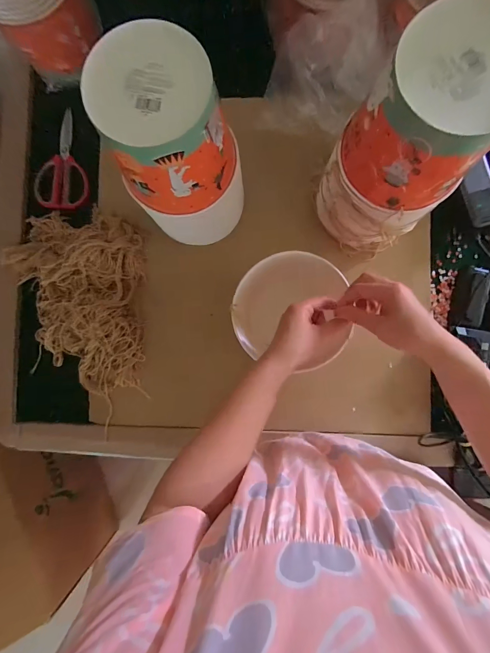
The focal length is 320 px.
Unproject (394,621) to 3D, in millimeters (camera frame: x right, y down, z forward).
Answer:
(91, 179, 196)

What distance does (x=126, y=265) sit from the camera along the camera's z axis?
0.54 m

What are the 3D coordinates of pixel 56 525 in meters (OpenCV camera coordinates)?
(-0.636, 0.672, 1.083)

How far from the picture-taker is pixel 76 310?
506 millimetres

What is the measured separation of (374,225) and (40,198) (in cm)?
56.8

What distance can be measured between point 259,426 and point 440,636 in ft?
0.72

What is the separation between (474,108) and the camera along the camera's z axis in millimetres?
289

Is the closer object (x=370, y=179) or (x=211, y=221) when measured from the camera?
(x=370, y=179)

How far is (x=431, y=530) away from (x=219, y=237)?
506 mm

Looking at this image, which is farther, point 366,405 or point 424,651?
point 366,405

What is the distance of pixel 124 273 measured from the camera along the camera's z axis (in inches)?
21.29

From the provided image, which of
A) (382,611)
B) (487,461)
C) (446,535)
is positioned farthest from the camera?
(487,461)

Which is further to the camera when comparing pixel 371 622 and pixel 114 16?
pixel 114 16

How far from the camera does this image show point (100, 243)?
0.53m

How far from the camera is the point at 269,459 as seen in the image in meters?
0.41

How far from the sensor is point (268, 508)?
11.00 inches

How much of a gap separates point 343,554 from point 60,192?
26.52 inches

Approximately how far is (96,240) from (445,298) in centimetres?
60.1

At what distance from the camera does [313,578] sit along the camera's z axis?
0.22m

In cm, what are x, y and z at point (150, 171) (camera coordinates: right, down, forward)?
(-10.2, -16.8, 34.8)

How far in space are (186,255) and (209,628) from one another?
0.51m

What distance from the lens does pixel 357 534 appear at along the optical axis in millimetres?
260

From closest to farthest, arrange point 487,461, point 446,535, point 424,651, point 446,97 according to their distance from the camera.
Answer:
point 424,651, point 446,535, point 446,97, point 487,461
